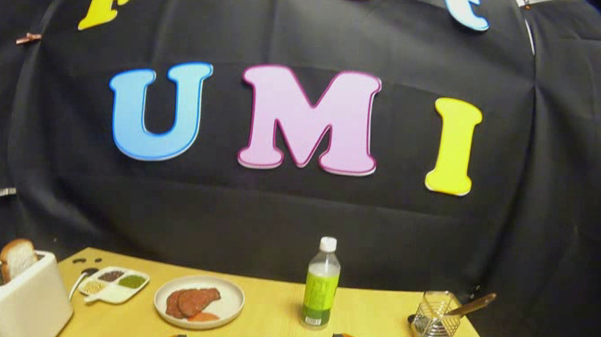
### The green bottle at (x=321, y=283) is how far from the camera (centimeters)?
49.5 cm

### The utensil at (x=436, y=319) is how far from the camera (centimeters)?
44.7 cm

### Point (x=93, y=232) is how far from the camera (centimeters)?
81.5 cm

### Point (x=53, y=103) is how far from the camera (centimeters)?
78.5 cm

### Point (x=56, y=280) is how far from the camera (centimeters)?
37.8 cm

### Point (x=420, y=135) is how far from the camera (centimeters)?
72.3 cm

